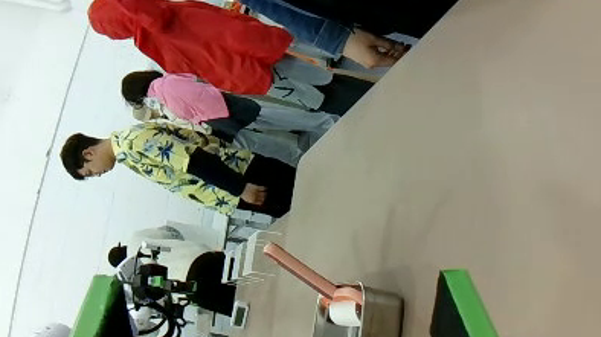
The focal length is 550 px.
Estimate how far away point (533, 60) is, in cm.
48.7
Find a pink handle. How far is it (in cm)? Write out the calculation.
Location: (273, 249)
Edge pixels: (265, 246), (333, 293)
Size in pixels = √((333 − 265)² + (293 − 246)²) = 83 px
True size ≈ 10.8 cm
Depth = focal length × true size ÷ size in pixels = 550 × 10.8 ÷ 83 = 71.6 cm
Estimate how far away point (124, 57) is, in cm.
475.1
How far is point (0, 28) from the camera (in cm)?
441.9
